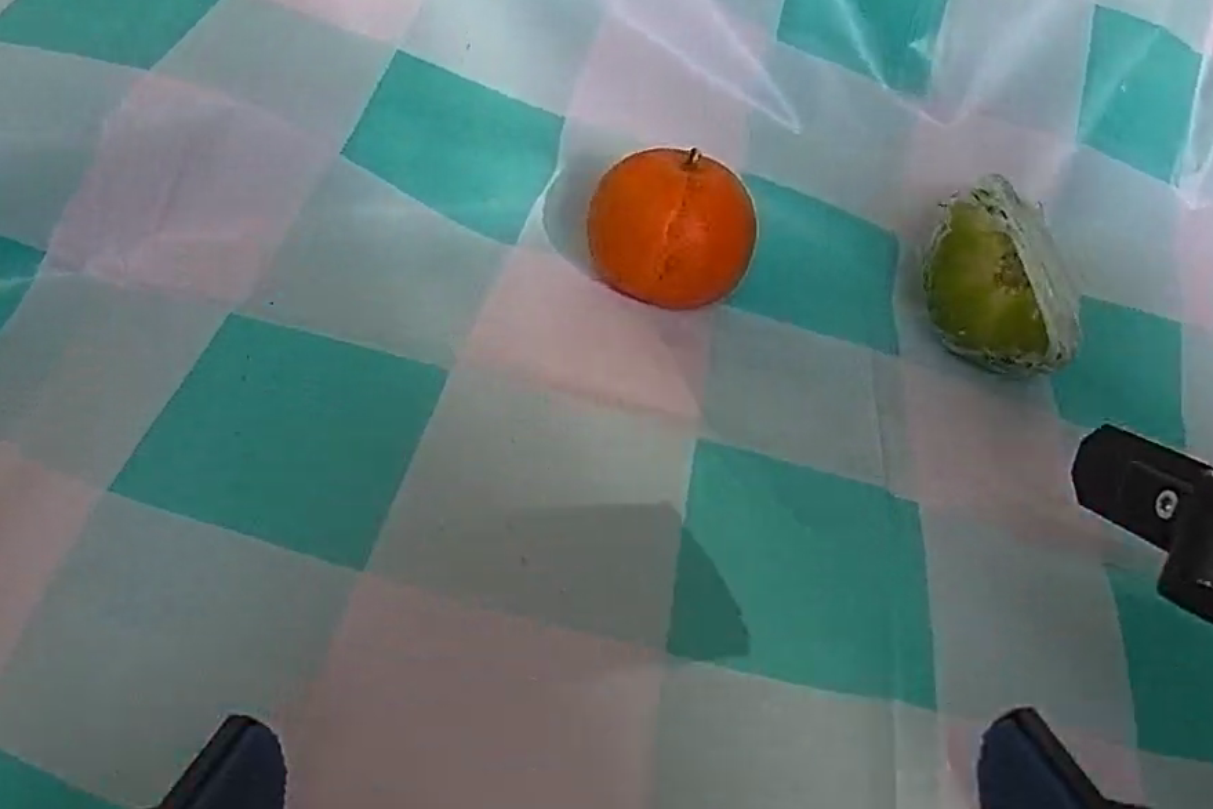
1. With the photo rotated by two full turns, is the orange seen at (672, 228) to the left or right of the plastic-wrapped green fruit seen at (994, 272)?
left
2. If crop_x is updated from the orange seen at (672, 228)'s center x to the plastic-wrapped green fruit seen at (994, 272)'s center x, does the crop move toward the left or right?
right
3. In a horizontally flipped print of this photo, which half, left or right, should you tell a friend to check for the part of the teal-and-white checked plastic cloth seen at (73, 327)?
right
